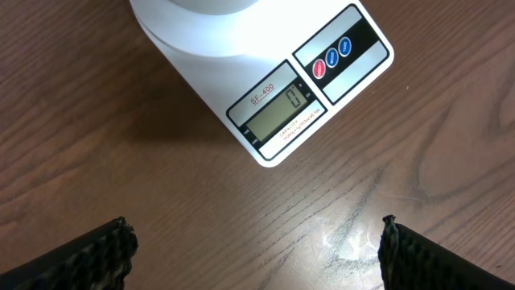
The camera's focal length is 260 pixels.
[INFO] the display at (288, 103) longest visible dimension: 5 centimetres
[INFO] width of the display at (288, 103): 2 centimetres
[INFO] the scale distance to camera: 21 centimetres
